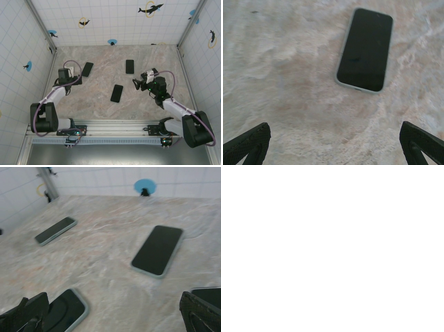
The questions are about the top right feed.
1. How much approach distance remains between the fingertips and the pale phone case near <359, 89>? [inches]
about 3.8 inches
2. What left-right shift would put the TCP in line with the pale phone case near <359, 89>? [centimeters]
right by 3.6 centimeters
